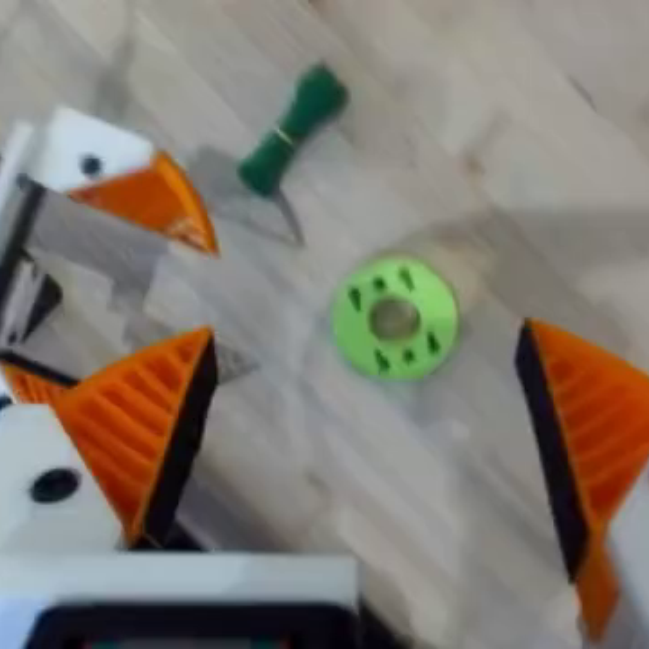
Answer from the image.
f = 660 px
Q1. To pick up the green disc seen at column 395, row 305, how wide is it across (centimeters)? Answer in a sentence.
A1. For the green disc seen at column 395, row 305, the width is 8.8 cm.

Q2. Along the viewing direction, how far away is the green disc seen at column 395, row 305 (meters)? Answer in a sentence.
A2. The green disc seen at column 395, row 305 appears at a camera distance of 0.482 m.

